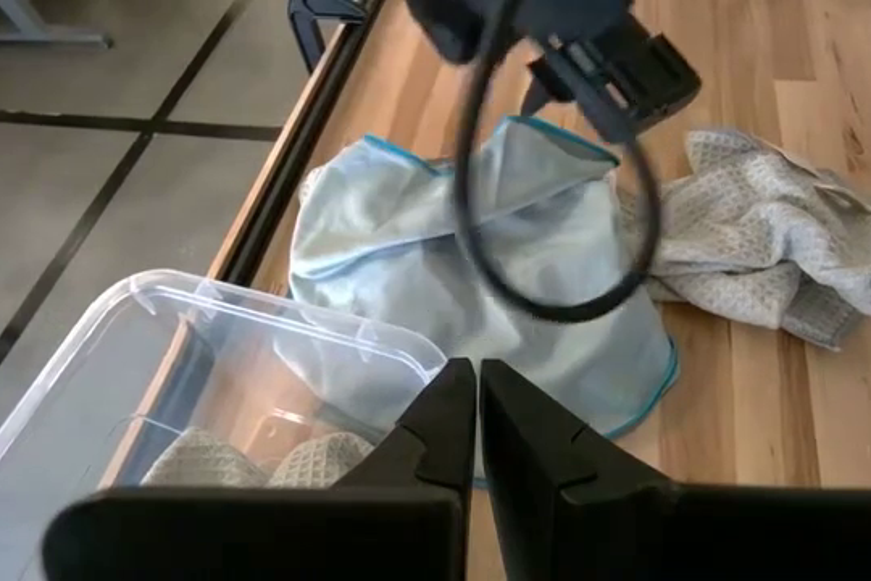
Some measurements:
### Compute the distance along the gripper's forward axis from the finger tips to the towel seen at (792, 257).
20.8 centimeters

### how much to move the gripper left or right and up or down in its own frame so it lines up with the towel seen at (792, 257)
right 20.8 centimeters and down 3.0 centimeters

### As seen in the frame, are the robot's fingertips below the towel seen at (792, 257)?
yes

